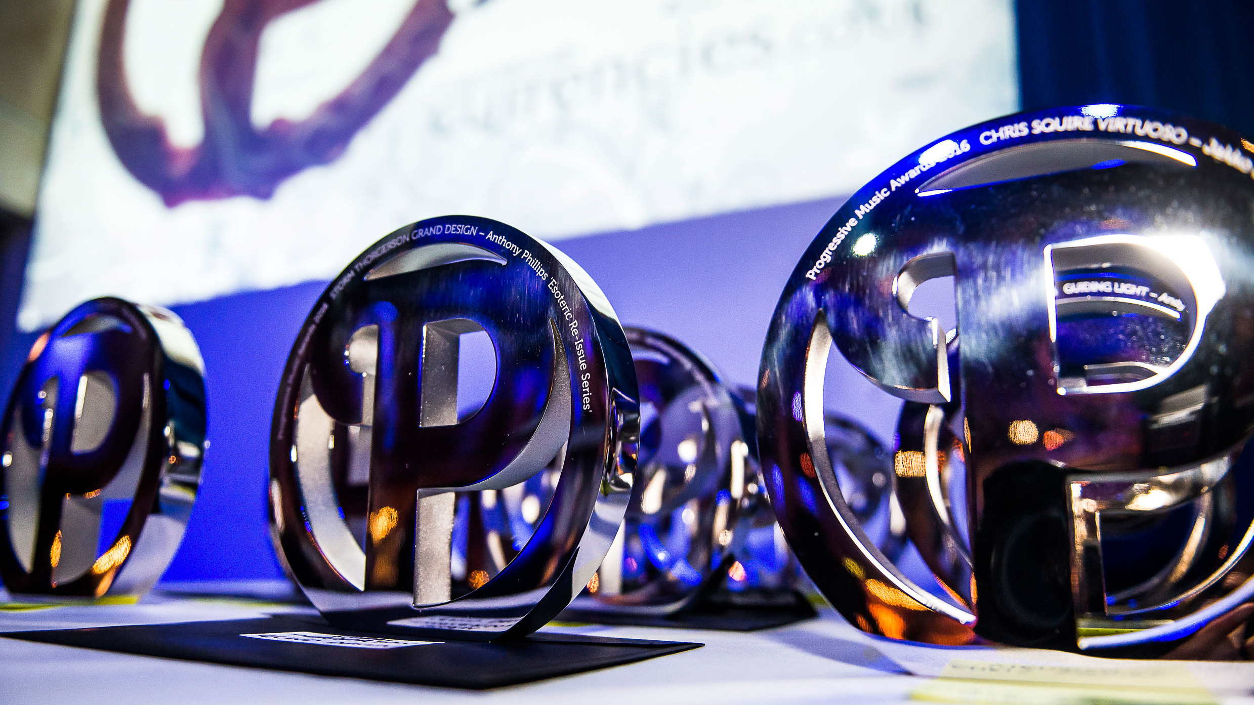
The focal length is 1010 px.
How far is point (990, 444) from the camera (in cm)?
33.8
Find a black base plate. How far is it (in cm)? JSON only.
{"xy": [705, 616], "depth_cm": 49.1}
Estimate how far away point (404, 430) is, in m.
0.41
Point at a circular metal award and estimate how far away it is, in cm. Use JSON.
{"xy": [431, 449], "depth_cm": 40.2}
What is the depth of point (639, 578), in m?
0.49
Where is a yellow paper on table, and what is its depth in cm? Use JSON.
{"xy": [1063, 684], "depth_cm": 30.8}
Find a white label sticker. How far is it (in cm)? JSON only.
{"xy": [337, 638], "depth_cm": 38.0}
